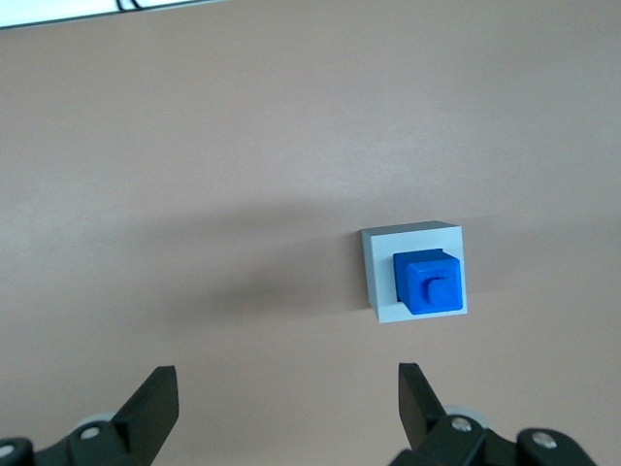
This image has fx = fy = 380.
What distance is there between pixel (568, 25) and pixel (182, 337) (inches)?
23.4
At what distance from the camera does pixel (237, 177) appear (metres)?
0.450
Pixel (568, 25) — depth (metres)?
0.433
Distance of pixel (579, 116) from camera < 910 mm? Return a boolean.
true
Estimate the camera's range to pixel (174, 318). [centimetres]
46.6
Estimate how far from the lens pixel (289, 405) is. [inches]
18.7
